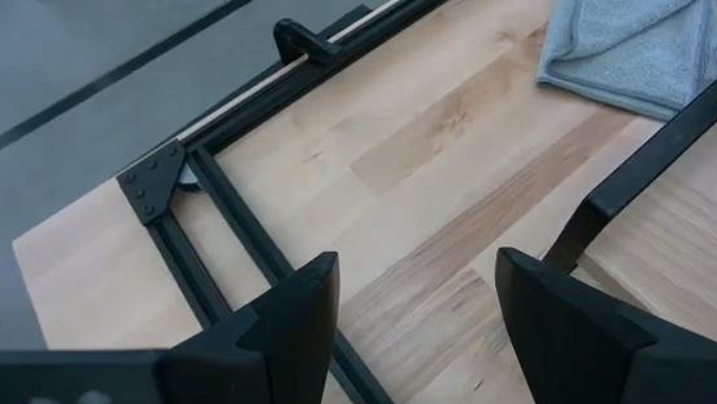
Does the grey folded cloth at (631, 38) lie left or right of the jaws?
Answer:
right
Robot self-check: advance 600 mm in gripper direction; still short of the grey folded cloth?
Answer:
no
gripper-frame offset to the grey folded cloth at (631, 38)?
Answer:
right: 228 mm, up: 61 mm, forward: 321 mm
